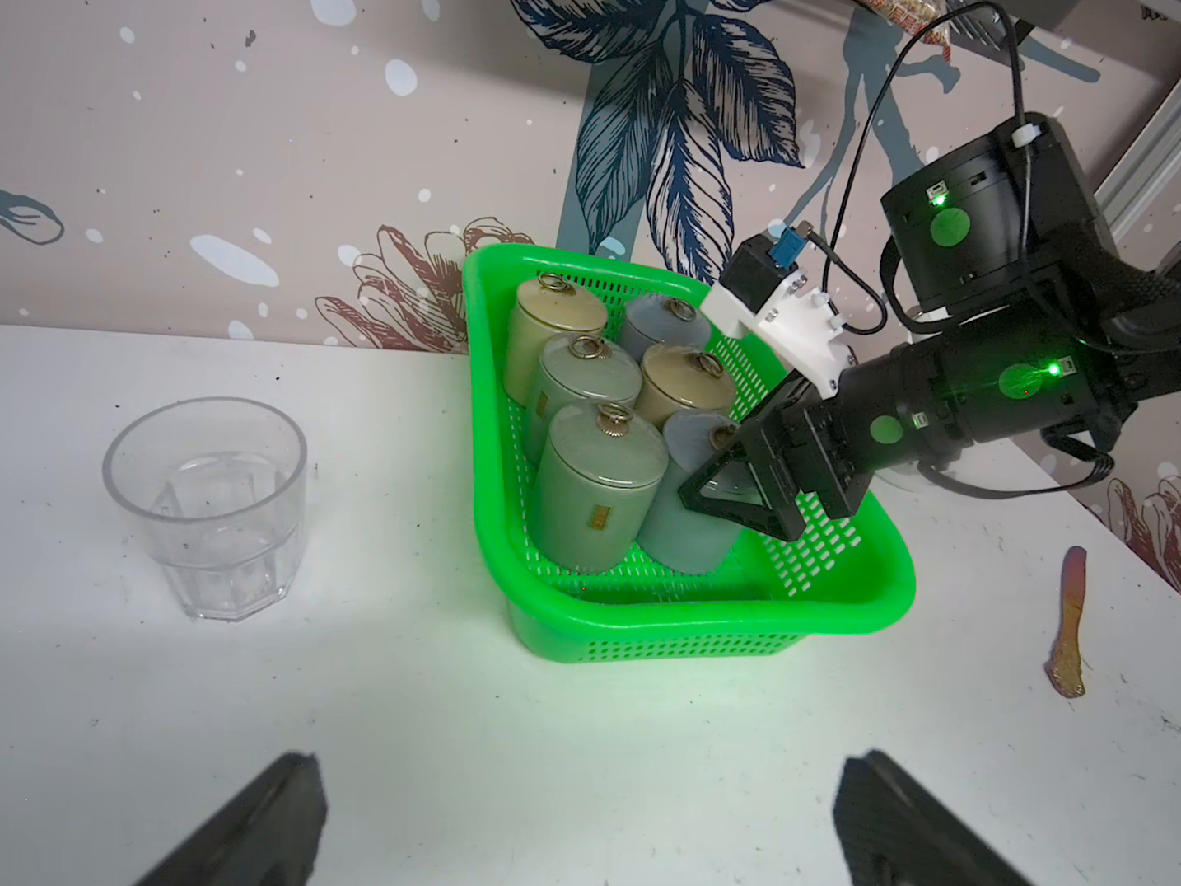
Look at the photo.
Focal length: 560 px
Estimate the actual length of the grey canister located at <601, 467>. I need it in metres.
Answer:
0.106 m
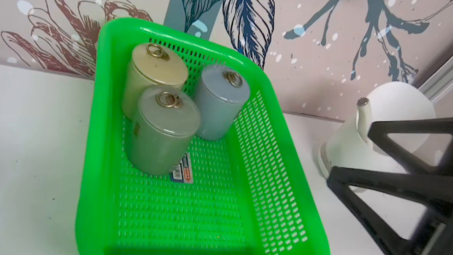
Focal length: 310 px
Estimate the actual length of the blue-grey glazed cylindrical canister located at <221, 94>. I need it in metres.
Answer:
0.107 m
